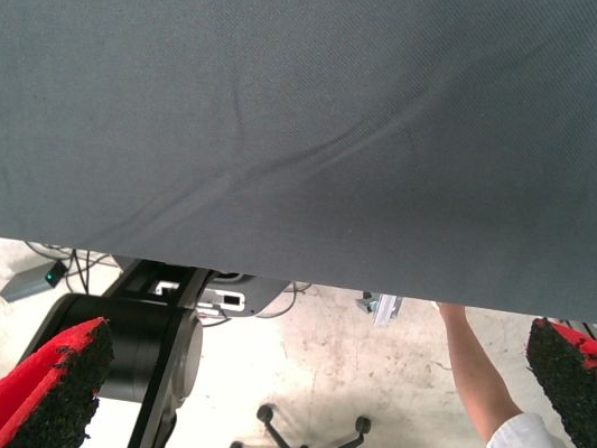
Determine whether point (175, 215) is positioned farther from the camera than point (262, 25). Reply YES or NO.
YES
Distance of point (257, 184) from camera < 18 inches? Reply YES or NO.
YES
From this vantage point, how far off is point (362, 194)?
8.1 inches
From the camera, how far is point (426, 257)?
8.8 inches
